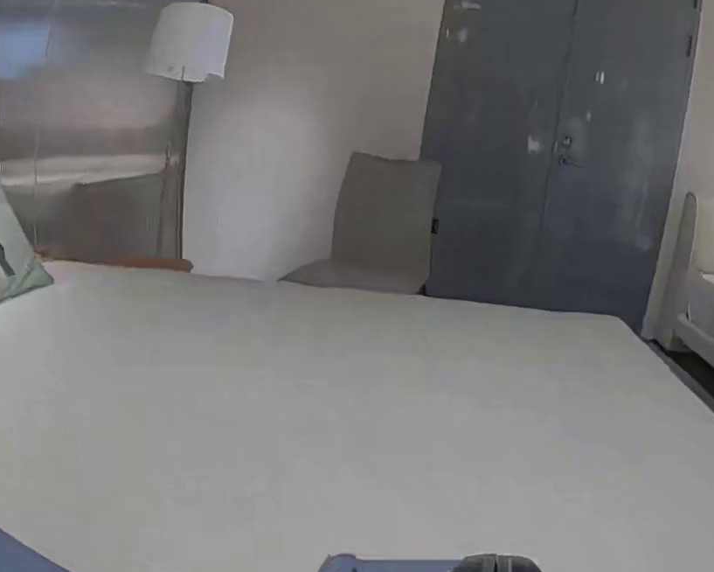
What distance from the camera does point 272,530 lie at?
0.41 m

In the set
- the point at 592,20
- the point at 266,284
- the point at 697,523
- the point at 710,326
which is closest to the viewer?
the point at 697,523

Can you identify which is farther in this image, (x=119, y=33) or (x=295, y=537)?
(x=119, y=33)

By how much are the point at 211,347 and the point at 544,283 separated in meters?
2.29

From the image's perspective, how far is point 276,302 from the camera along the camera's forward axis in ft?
3.58

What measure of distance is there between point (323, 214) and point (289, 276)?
1.16m

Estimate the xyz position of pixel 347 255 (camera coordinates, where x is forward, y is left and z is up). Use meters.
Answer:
(1.891, 0.039, 0.113)

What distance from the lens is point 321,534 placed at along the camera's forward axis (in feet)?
1.31

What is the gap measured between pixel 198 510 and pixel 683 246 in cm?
280.8

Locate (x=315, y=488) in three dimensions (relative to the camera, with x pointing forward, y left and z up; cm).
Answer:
(46.8, 4.9, -19.5)

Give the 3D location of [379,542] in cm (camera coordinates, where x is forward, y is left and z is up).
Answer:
(39.0, -1.0, -21.7)

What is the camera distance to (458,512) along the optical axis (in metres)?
0.43

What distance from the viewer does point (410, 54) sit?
2.54 meters

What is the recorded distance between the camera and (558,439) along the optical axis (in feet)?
1.85

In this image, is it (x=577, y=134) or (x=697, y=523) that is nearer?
(x=697, y=523)

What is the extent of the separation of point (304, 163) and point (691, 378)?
235.8 centimetres

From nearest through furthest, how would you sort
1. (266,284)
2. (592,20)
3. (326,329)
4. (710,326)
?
(326,329)
(266,284)
(710,326)
(592,20)

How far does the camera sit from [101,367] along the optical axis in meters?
0.71

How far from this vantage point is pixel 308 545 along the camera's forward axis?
1.267 ft

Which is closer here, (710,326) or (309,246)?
(710,326)

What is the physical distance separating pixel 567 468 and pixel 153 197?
102.00 inches

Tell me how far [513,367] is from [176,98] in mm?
2558

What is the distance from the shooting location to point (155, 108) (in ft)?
8.15
